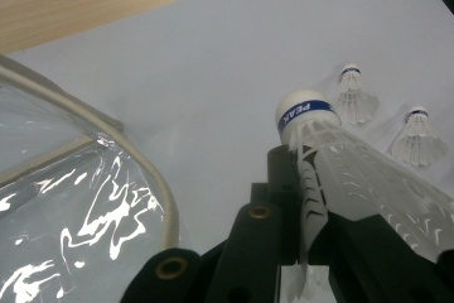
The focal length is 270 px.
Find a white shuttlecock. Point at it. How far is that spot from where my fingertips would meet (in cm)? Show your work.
Where the fingertips would meet: pixel (289, 169), depth ≈ 11.4 cm
White shuttlecock: pixel (419, 148), depth ≈ 37.8 cm
Forward = object depth - fingertip depth = 37.8 - 11.4 = 26.4 cm
Right of the fingertips ≈ 20.3 cm
Down from the fingertips ≈ -1.2 cm
Distance = √(forward² + right² + down²) = √(26.4² + 20.3² + (-1.2)²) = 33.3 cm
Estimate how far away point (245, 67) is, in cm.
36.0
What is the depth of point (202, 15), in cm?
36.4
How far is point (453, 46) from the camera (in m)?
0.445
